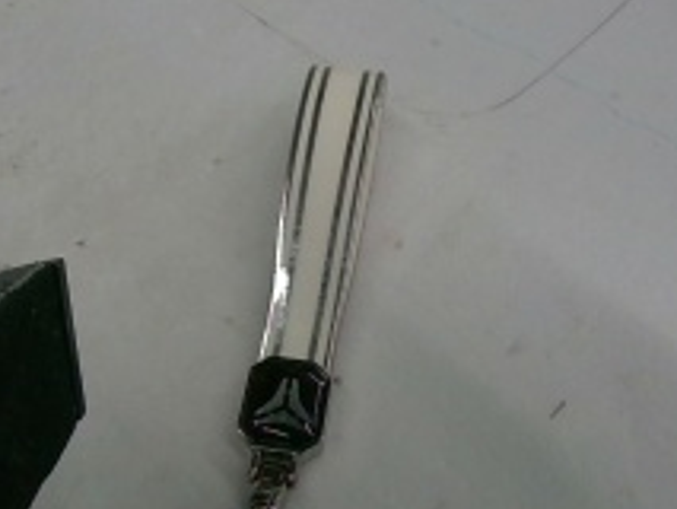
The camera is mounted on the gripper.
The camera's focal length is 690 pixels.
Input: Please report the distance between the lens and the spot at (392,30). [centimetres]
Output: Depth: 19.5 centimetres.
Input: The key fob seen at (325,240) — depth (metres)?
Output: The key fob seen at (325,240) sits about 0.143 metres away.
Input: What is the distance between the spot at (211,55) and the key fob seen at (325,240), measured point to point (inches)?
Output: The distance is about 3.1 inches.
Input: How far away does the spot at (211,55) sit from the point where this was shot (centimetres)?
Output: 19.1 centimetres from the camera.
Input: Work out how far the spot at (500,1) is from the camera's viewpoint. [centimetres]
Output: Around 20.0 centimetres.
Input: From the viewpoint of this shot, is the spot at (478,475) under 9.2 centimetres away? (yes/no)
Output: no
